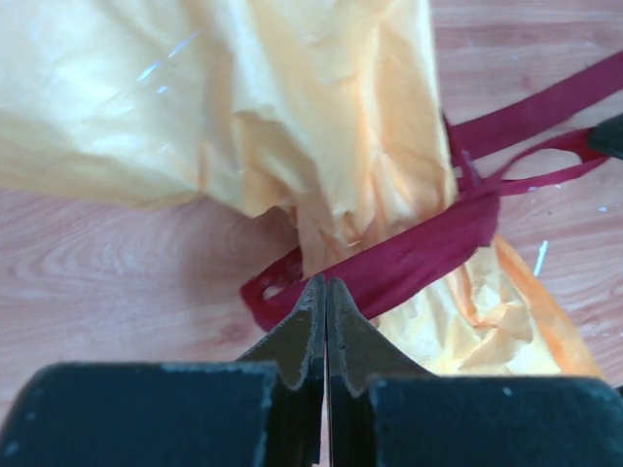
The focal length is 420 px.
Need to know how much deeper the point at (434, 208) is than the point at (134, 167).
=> 4.0 centimetres
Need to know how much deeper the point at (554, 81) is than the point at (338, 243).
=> 10.7 centimetres
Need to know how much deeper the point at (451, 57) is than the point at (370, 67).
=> 10.9 centimetres
